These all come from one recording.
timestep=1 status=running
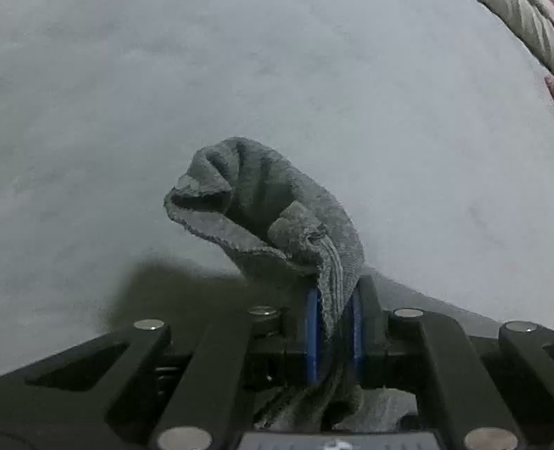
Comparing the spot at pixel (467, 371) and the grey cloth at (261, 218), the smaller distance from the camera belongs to the spot at pixel (467, 371).
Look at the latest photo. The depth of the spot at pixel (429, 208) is 412 millimetres.
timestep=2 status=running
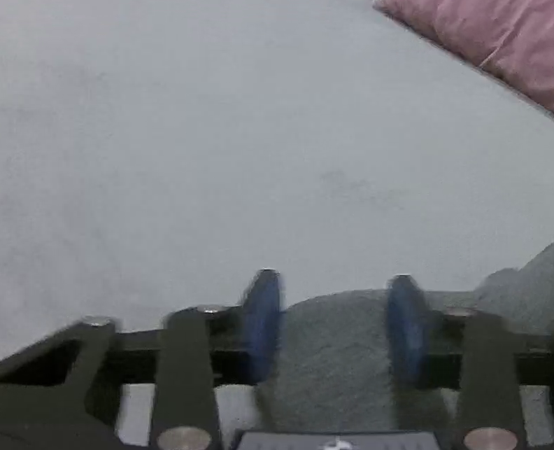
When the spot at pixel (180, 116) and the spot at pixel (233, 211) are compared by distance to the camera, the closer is the spot at pixel (233, 211).
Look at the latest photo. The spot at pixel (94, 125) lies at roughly 295 millimetres from the camera.
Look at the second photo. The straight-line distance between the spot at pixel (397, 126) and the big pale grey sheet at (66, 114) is 264 millimetres.
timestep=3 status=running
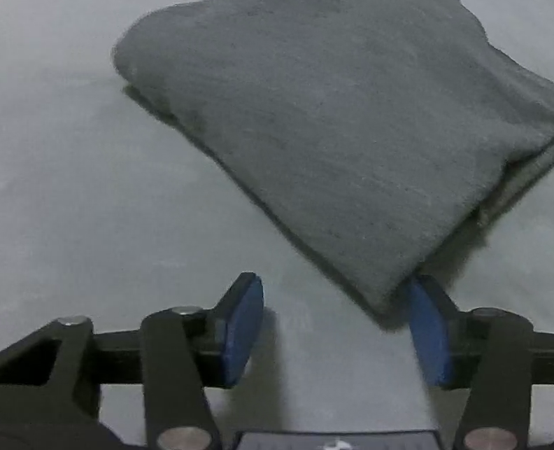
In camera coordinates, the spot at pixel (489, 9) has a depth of 361 millimetres.
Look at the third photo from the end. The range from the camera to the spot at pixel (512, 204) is 524 millimetres.
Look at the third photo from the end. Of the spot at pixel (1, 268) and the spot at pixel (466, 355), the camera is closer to the spot at pixel (466, 355).
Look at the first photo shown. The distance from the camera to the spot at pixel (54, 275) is 204 millimetres.
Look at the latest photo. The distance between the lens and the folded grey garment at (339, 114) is 198 millimetres.
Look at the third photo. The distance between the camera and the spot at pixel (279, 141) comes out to 195 millimetres.
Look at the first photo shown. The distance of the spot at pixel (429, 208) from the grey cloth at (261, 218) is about 271 millimetres.
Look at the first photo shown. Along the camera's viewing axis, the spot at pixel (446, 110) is 524 millimetres out.
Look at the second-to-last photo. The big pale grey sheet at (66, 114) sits 295 millimetres from the camera.
